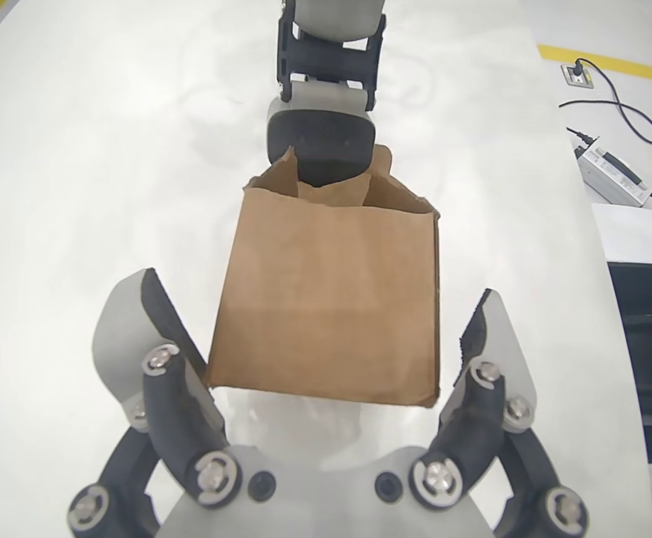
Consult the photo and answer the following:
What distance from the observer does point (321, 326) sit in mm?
104

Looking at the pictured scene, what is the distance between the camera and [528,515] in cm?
5.8

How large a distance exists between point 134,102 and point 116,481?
0.945 ft

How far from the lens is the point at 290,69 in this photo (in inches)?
5.52

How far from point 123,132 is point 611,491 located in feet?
1.397

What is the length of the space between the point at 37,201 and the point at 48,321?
0.097 metres

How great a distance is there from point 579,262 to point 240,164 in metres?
0.269

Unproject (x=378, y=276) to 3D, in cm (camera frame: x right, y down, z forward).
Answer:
(2.0, 0.3, 11.3)

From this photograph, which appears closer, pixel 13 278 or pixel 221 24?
pixel 13 278

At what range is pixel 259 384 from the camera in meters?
0.098

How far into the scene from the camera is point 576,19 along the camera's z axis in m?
1.305

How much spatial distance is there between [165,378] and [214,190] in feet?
0.577

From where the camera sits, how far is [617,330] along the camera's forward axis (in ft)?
0.644

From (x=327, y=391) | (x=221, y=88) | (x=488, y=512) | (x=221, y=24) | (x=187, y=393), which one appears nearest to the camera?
(x=187, y=393)

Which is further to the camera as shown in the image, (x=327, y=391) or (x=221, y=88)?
(x=221, y=88)

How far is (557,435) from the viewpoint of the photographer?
6.65 inches

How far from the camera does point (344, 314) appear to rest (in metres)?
0.106

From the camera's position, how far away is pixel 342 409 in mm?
170

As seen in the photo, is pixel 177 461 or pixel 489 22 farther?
pixel 489 22

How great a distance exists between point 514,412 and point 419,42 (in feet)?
1.146

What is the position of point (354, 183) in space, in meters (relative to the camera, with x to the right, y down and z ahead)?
(0.017, -0.049, 0.175)

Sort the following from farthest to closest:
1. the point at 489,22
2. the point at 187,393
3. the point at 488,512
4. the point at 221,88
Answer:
the point at 489,22 > the point at 221,88 > the point at 488,512 > the point at 187,393

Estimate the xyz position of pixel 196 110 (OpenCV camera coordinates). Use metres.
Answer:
(-0.108, -0.133, 0.249)
